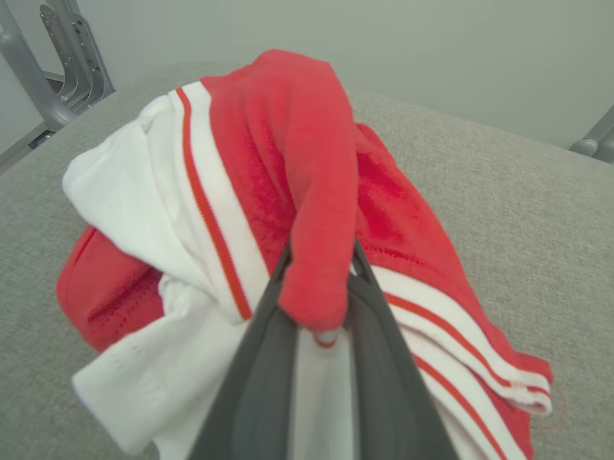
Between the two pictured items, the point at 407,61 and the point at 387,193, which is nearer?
the point at 387,193

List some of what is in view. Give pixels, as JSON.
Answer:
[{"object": "garment", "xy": [263, 210]}]

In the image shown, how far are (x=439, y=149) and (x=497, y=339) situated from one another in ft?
0.480

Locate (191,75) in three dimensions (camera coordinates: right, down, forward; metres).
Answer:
(-0.103, -0.138, 0.273)

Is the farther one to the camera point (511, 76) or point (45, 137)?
point (45, 137)

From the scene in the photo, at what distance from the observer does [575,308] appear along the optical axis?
0.150 meters

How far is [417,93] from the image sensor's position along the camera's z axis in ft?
1.653

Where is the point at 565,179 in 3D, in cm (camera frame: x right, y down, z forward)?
(18.5, -3.6, 21.4)

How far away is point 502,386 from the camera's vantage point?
101mm

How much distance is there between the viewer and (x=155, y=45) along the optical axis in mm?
554

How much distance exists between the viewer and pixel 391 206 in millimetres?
117

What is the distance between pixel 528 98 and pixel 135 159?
22.11 inches

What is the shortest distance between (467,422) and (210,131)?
0.130 m

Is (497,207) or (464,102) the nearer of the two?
(497,207)

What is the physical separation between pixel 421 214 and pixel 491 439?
75mm

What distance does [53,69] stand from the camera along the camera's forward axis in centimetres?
60.9

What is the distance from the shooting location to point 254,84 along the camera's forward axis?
0.121 m

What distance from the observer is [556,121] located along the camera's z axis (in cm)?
47.9
